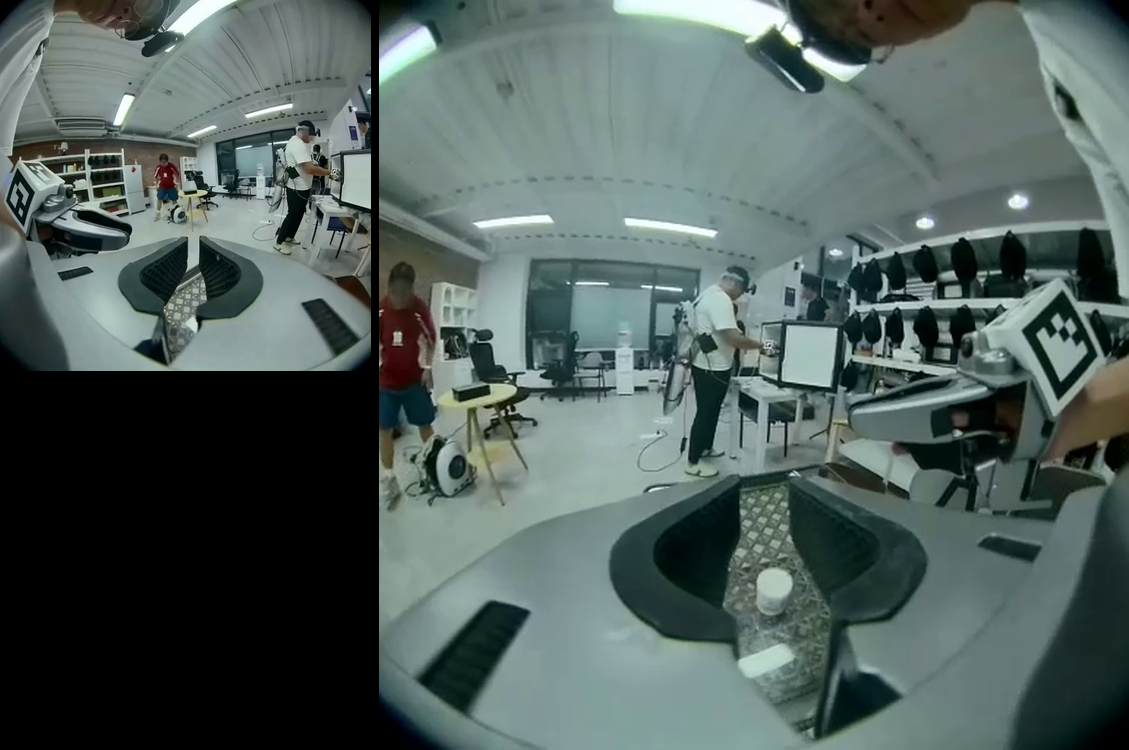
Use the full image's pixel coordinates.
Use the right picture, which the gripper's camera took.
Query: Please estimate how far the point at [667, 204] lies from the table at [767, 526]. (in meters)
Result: approx 3.129m
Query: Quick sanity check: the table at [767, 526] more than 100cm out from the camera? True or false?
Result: False.
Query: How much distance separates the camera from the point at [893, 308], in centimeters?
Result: Maybe 139.9cm.
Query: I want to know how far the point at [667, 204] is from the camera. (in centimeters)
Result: I'd estimate 216.5cm.
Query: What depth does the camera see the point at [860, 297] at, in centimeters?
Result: Estimated at 170.8cm.
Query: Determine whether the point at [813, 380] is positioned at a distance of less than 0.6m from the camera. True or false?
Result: False.
